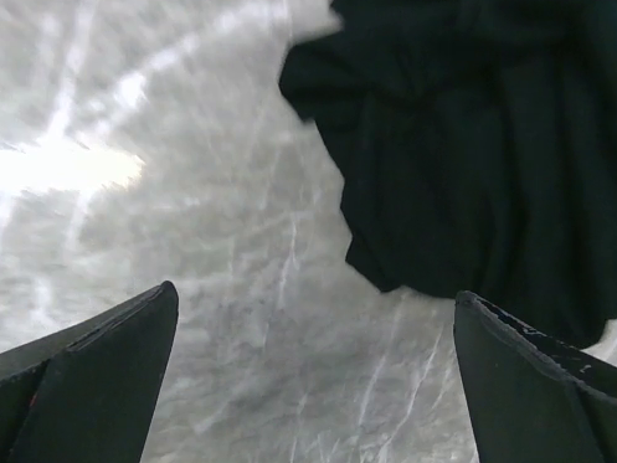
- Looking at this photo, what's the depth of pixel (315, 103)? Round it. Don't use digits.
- Twenty-seven centimetres.
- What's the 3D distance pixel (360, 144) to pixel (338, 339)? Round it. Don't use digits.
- Eleven centimetres.
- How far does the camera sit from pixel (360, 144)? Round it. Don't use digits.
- Twenty-seven centimetres.
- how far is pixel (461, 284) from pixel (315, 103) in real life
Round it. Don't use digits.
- Thirteen centimetres.
